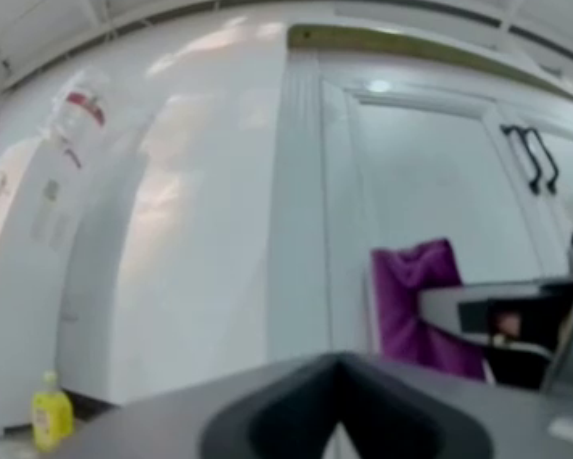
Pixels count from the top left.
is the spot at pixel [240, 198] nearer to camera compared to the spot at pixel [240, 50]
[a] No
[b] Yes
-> [b]
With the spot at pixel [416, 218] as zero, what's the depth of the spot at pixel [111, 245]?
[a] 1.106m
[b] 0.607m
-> [b]
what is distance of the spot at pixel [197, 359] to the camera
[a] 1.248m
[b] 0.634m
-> [b]
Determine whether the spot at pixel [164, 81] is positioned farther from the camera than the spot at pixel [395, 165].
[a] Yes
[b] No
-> [a]
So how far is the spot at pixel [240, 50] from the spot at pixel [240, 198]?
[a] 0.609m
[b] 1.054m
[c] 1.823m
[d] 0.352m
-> [b]
